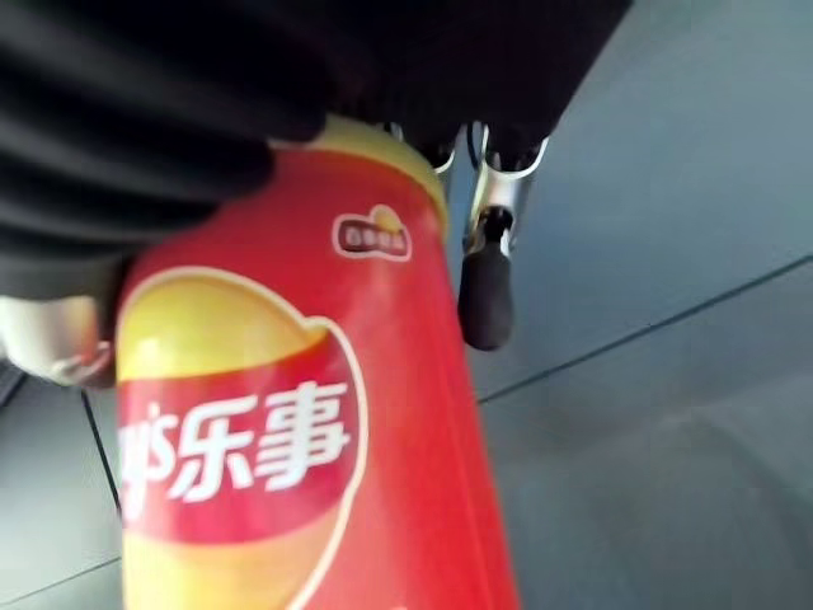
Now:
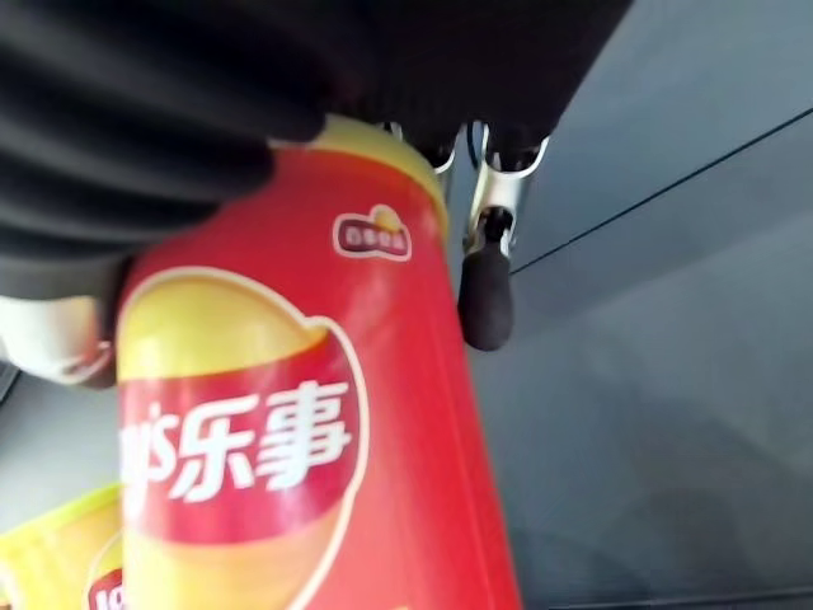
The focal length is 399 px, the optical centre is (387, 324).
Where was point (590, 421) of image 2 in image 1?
[600, 566]
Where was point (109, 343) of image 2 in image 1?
on the gripper
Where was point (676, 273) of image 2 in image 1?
[694, 399]
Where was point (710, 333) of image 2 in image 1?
[739, 473]
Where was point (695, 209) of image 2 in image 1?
[712, 328]
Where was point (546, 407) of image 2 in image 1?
[548, 543]
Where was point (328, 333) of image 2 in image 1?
moved
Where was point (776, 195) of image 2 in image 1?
[805, 319]
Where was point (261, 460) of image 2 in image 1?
moved
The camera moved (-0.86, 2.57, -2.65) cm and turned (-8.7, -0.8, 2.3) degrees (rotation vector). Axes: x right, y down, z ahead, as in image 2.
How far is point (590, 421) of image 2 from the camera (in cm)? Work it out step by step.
Match in image 1: (600, 566)
Lens distortion: small
Without the rotation = (600, 566) rotated by (8.7, 0.8, -2.3) degrees = (599, 483)
Shift in y = 483 - 421 = 62 px
Pixels from centre = 483 - 324 = 159 px
Depth = (focal length × move down - pixels from centre × move ahead) / shift = (399 × 2.57 - 159 × (-2.65)) / 62 = (1025.43 - (-421.35)) / 62 = 1446.78 / 62 = 23.3 cm
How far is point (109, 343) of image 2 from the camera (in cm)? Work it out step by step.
Match in image 1: it moves with the camera, so can't triangulate
Estimated depth ≈ 7.4 cm
